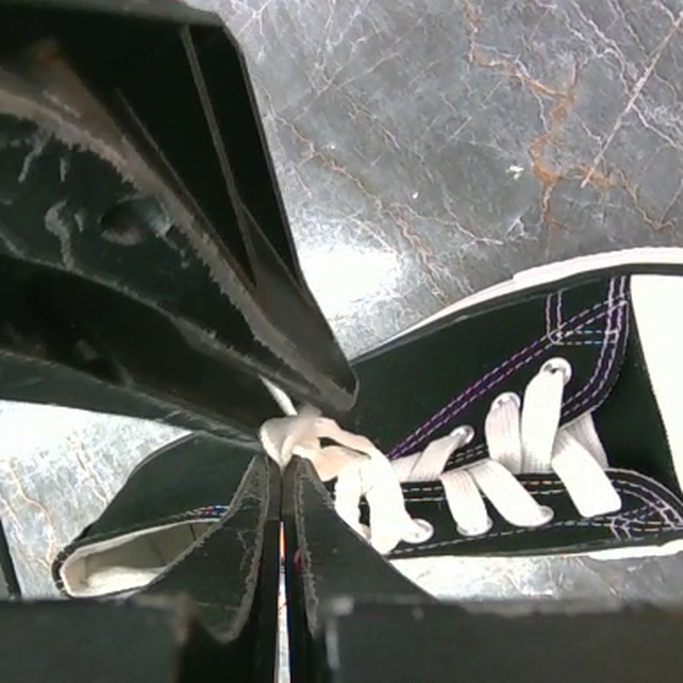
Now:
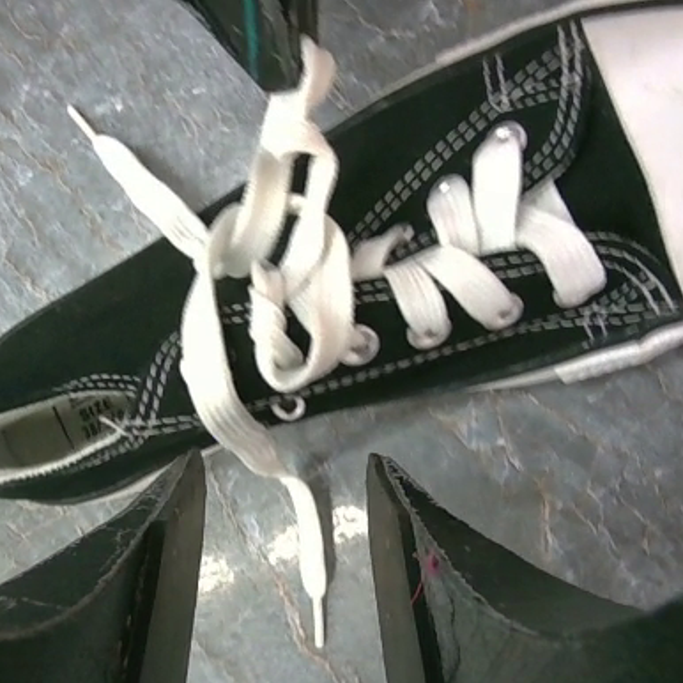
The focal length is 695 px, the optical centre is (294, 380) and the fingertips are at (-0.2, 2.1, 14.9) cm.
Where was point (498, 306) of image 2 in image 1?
[529, 515]
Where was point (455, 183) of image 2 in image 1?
[510, 402]
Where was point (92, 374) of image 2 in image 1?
[217, 505]
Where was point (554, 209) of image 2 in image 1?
[587, 438]
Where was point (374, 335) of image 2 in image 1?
[428, 524]
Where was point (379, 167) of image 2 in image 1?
[454, 371]
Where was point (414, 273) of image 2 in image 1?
[464, 481]
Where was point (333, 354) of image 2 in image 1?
[393, 541]
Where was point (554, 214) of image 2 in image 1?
[584, 445]
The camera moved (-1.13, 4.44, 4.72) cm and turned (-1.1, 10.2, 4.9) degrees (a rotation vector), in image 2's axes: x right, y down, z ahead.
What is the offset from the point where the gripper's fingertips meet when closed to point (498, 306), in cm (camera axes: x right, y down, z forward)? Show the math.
Match in image 1: (529, 515)
Lens distortion: small
Without the rotation = (529, 515) rotated by (1.1, -10.2, -4.9) degrees = (407, 481)
Shift in y = 481 − 306 = 175 px
Pixels from centre = 481 − 380 = 101 px
Depth = (focal length × move down − pixels from centre × move ahead) ÷ shift = (695 × 4.44 − 101 × 4.72) ÷ 175 = (3085.8 − 476.72) ÷ 175 = 2609.08 ÷ 175 = 14.9 cm
Right of the camera = (x − centre x) × depth ÷ focal length = (498 − 294) × 14.9 ÷ 695 = 4.4 cm
Down from the camera = (y − centre y) × depth ÷ focal length = (306 − 380) × 14.9 ÷ 695 = -1.6 cm
From the fingertips = (right, down, depth) − fingertips = (4.4, -1.6, 14.9) − (-0.2, 2.1, 14.9) = (4.6, -3.7, 0.0) cm
Between the fingers? no
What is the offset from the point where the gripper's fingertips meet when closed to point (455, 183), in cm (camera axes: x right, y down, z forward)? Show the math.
Match in image 1: (510, 402)
Lens distortion: small
Without the rotation = (510, 402) rotated by (1.1, -10.2, -4.9) degrees = (381, 375)
Shift in y = 375 − 183 = 192 px
Pixels from centre = 375 − 380 = -5 px
Depth = (focal length × move down − pixels from centre × move ahead) ÷ shift = (695 × 4.44 − (-5) × 4.72) ÷ 192 = (3085.8 − (-23.6)) ÷ 192 = 3109.4 ÷ 192 = 16.2 cm
Right of the camera = (x − centre x) × depth ÷ focal length = (455 − 294) × 16.2 ÷ 695 = 3.8 cm
Down from the camera = (y − centre y) × depth ÷ focal length = (183 − 380) × 16.2 ÷ 695 = -4.6 cm
From the fingertips = (right, down, depth) − fingertips = (3.8, -4.6, 16.2) − (-0.2, 2.1, 14.9) = (4.0, -6.7, 1.3) cm
Between the fingers? no
